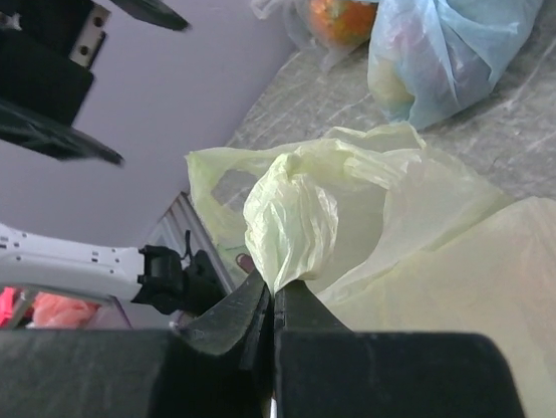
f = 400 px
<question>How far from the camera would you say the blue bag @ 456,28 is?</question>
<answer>approximately 42.0 centimetres</answer>
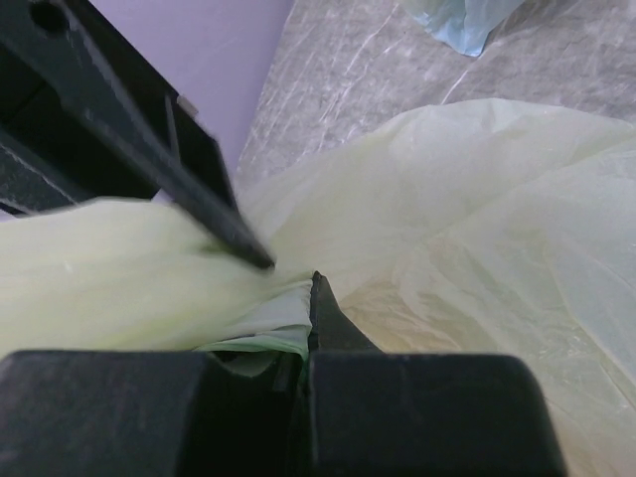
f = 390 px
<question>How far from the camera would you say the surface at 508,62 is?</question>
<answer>approximately 23.4 centimetres</answer>
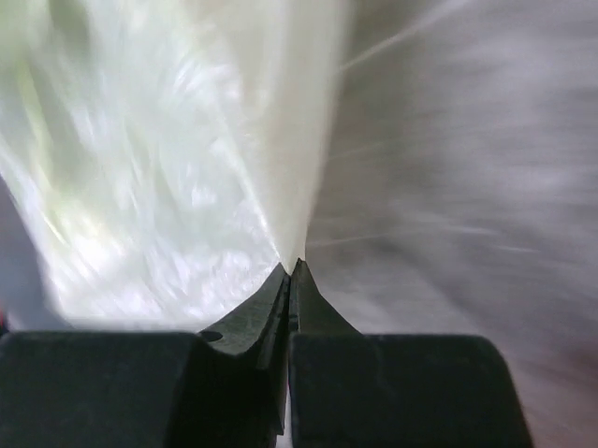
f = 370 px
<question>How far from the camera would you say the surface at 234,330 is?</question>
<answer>approximately 7.9 centimetres</answer>
